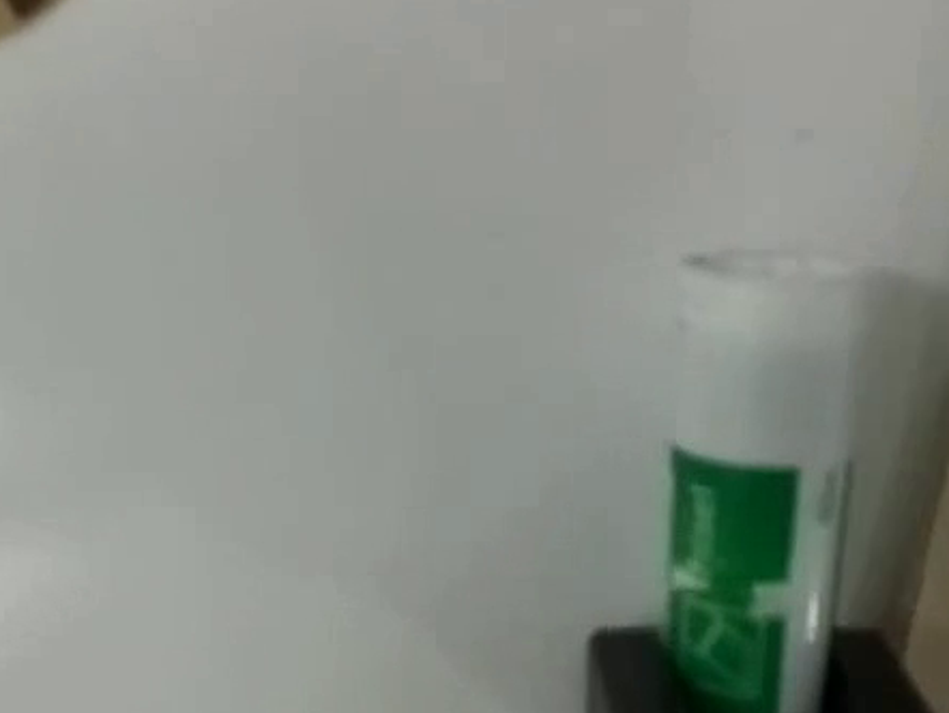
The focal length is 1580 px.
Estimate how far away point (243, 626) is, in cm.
17.3
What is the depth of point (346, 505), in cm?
17.0
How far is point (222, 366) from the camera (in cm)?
16.4
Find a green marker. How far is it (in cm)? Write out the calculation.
Location: (774, 303)
Edges: (669, 572), (835, 595)
Apparent span = √((835 - 669)² + (595 - 572)²) = 168 px
Real span ≈ 1.6 cm
Distance from the camera = focal length · real span / apparent span = 1580 · 1.6 / 168 = 15.0 cm
